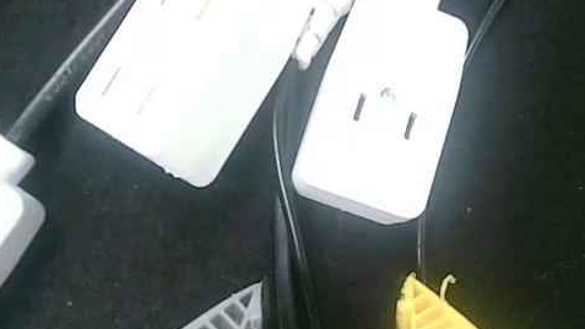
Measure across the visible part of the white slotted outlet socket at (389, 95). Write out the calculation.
Actual size ≈ 3.1 cm
Edge pixels: (324, 74), (451, 115)
Size in the image = √((451 - 324)² + (115 - 74)²) = 133 px
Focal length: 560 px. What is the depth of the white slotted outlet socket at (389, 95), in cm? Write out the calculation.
Distance = focal length · actual size / size in the image = 560 · 3.1 / 133 = 13.1 cm
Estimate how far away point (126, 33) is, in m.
0.12
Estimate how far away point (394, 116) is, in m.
0.13
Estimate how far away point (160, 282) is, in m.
0.14
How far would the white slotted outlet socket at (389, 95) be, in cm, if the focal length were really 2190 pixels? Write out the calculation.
Distance = focal length · actual size / size in the image = 2190 · 3.1 / 133 = 51.0 cm
